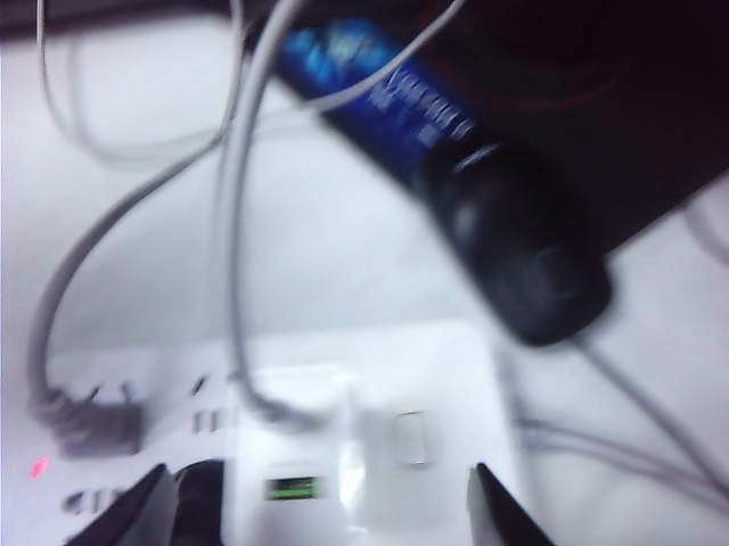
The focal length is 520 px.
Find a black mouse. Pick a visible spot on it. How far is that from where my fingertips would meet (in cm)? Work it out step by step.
Where the fingertips would meet: at (322, 472), depth ≈ 9.6 cm
Black mouse: at (502, 209), depth ≈ 22.2 cm
Ahead = object depth − fingertip depth = 22.2 − 9.6 = 12.6 cm
Right of the fingertips ≈ 6.5 cm
Down from the fingertips ≈ -6.3 cm
Straight-line distance = √(ahead² + right² + down²) = √(12.6² + 6.5² + (-6.3)²) = 15.5 cm
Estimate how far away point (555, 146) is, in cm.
27.8
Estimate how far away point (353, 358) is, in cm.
21.0
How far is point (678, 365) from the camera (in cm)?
23.4
